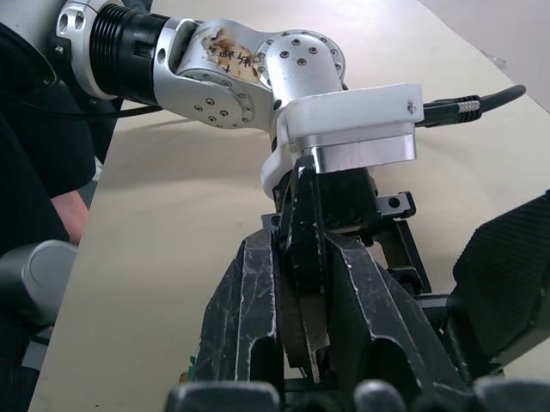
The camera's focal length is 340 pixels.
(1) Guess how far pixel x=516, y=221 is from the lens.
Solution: Approx. 7.5 cm
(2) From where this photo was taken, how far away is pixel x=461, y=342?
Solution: Approx. 9.8 cm
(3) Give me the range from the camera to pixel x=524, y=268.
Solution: Approx. 7.3 cm
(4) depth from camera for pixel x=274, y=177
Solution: Approx. 16.0 cm
